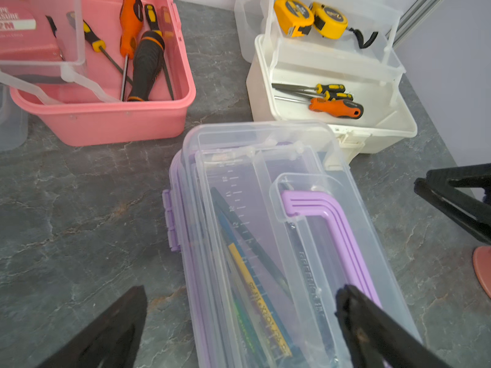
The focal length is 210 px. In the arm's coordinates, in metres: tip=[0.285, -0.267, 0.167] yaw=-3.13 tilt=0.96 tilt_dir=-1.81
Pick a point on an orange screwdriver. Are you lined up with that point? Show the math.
Orange screwdriver: at (128, 24)
Where the gripper would land if it went straight down: (192, 291)
Error right in the picture ≈ -0.125 m
Error up in the picture ≈ 0.321 m
Picture right, in the arm's axes = (cos(yaw), sin(yaw)) = (cos(-3.13), sin(-3.13)) = (-1.000, -0.012)
Picture up, in the arm's axes = (-sin(yaw), cos(yaw)) = (0.012, -1.000)
Move = error right * picture right + error up * picture up = -0.125 * (-1.000, -0.012) + 0.321 * (0.012, -1.000) = (0.129, -0.320) m
Target = tip + move = (0.285, -0.267) + (0.129, -0.320) = (0.414, -0.587) m
Distance to move = sqrt(0.129^2 + (-0.320)^2) = 0.345 m
Lined up (within 0.02 m)? 0.345 >= 0.02, so no
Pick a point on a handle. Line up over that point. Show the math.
Handle: at (303, 202)
Where the gripper would land if it went straight down: (192, 291)
Error right in the picture ≈ 0.061 m
Error up in the picture ≈ 0.057 m
Picture right, in the arm's axes = (cos(yaw), sin(yaw)) = (cos(-3.13), sin(-3.13)) = (-1.000, -0.012)
Picture up, in the arm's axes = (-sin(yaw), cos(yaw)) = (0.012, -1.000)
Move = error right * picture right + error up * picture up = 0.061 * (-1.000, -0.012) + 0.057 * (0.012, -1.000) = (-0.060, -0.058) m
Target = tip + move = (0.285, -0.267) + (-0.060, -0.058) = (0.225, -0.325) m
Distance to move = sqrt((-0.060)^2 + (-0.058)^2) = 0.083 m
Already lined up (within 0.02 m)? 0.083 >= 0.02, so no
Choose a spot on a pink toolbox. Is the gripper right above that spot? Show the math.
Pink toolbox: at (86, 121)
Where the gripper would land if it went straight down: (192, 291)
Error right in the picture ≈ -0.123 m
Error up in the picture ≈ 0.142 m
Picture right, in the arm's axes = (cos(yaw), sin(yaw)) = (cos(-3.13), sin(-3.13)) = (-1.000, -0.012)
Picture up, in the arm's axes = (-sin(yaw), cos(yaw)) = (0.012, -1.000)
Move = error right * picture right + error up * picture up = -0.123 * (-1.000, -0.012) + 0.142 * (0.012, -1.000) = (0.125, -0.141) m
Target = tip + move = (0.285, -0.267) + (0.125, -0.141) = (0.410, -0.408) m
Distance to move = sqrt(0.125^2 + (-0.141)^2) = 0.188 m
Lined up (within 0.02 m)? 0.188 >= 0.02, so no
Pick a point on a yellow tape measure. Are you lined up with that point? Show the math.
Yellow tape measure: at (293, 13)
Where the gripper would land if it went straight down: (192, 291)
Error right in the picture ≈ 0.103 m
Error up in the picture ≈ 0.348 m
Picture right, in the arm's axes = (cos(yaw), sin(yaw)) = (cos(-3.13), sin(-3.13)) = (-1.000, -0.012)
Picture up, in the arm's axes = (-sin(yaw), cos(yaw)) = (0.012, -1.000)
Move = error right * picture right + error up * picture up = 0.103 * (-1.000, -0.012) + 0.348 * (0.012, -1.000) = (-0.099, -0.349) m
Target = tip + move = (0.285, -0.267) + (-0.099, -0.349) = (0.186, -0.616) m
Distance to move = sqrt((-0.099)^2 + (-0.349)^2) = 0.363 m
Lined up (within 0.02 m)? 0.363 >= 0.02, so no
